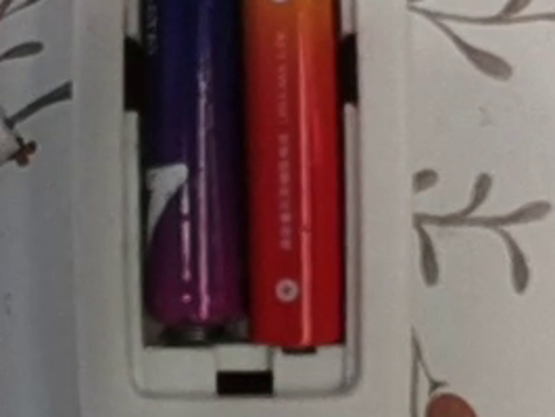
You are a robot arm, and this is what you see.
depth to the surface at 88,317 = 0.071 metres
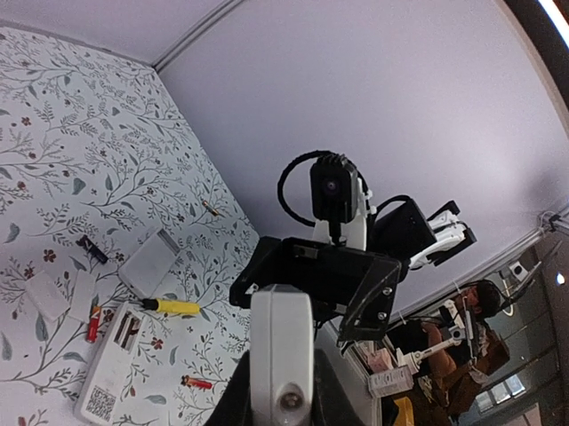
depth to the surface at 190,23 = 0.728 metres
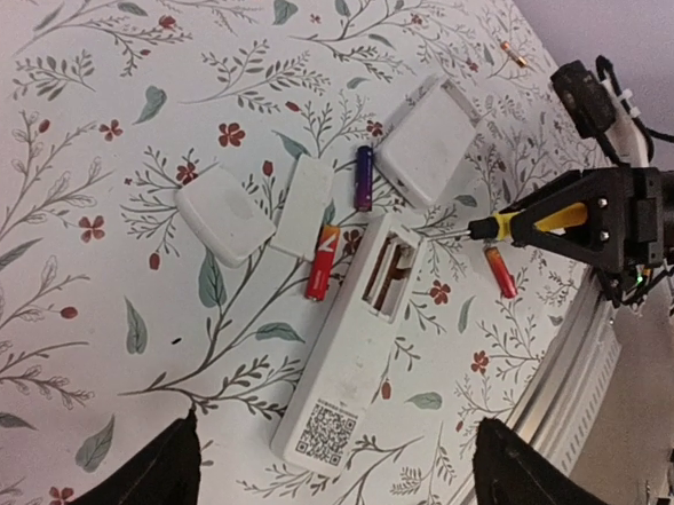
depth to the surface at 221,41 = 0.221 metres
